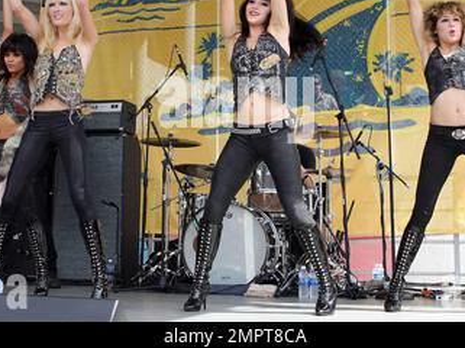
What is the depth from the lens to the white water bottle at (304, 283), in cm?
637.1
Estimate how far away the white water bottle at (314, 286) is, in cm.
641.4
